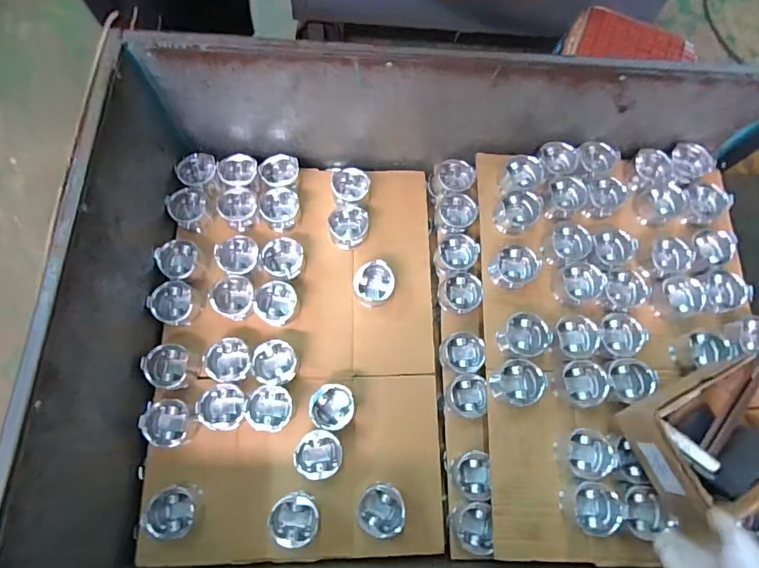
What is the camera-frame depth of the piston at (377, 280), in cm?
78.4
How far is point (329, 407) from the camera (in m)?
0.689
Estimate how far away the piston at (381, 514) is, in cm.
67.6
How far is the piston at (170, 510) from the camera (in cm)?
66.0
